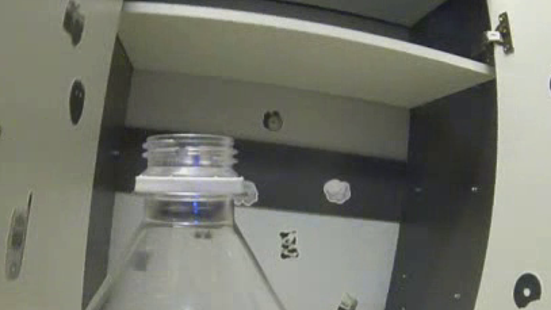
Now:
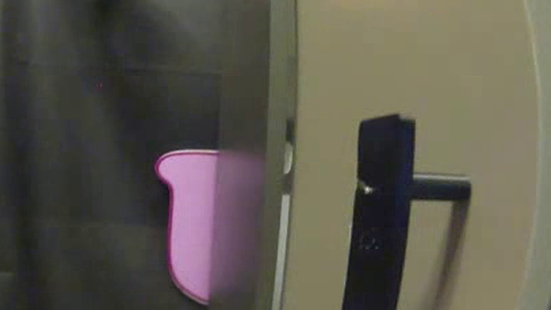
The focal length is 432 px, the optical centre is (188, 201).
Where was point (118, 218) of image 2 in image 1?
hidden
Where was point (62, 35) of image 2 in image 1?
hidden
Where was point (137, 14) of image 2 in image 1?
hidden
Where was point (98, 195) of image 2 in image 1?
hidden
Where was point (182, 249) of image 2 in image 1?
hidden
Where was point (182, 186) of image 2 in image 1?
hidden
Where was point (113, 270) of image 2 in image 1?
hidden
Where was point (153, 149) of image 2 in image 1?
hidden
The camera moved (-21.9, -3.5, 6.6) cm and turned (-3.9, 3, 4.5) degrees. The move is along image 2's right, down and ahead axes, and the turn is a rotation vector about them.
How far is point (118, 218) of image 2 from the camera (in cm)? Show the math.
Same point in image 1: hidden, so can't triangulate
Depth by eye ≈ 69.4 cm
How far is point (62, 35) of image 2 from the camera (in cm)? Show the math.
Same point in image 1: hidden, so can't triangulate
Depth by eye ≈ 63.4 cm
